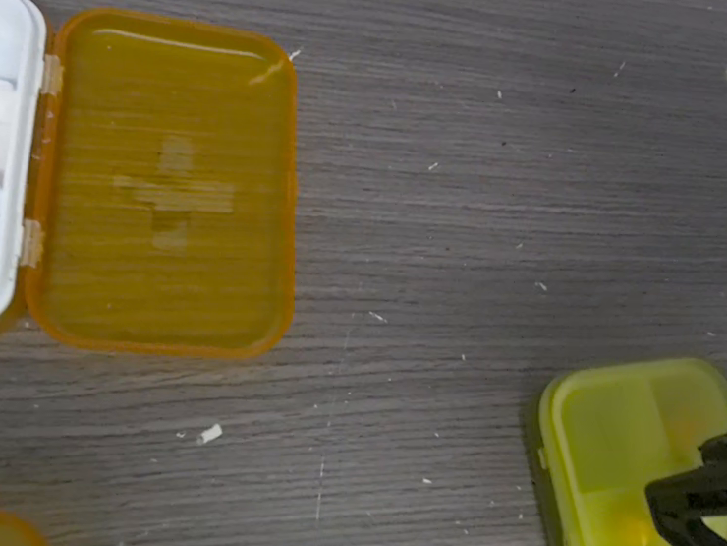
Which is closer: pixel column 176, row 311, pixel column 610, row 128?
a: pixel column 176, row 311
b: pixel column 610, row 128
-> a: pixel column 176, row 311
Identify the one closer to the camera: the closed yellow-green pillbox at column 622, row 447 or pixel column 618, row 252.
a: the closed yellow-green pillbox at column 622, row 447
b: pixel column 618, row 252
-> a: the closed yellow-green pillbox at column 622, row 447
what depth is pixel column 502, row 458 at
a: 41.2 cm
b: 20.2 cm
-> b: 20.2 cm
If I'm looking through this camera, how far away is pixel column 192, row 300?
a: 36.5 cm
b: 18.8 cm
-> b: 18.8 cm
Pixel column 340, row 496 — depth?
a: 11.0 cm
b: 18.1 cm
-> b: 18.1 cm
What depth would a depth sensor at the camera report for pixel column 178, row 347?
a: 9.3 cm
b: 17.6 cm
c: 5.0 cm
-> b: 17.6 cm
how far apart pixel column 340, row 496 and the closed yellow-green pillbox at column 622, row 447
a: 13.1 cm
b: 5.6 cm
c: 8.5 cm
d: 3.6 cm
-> c: 8.5 cm
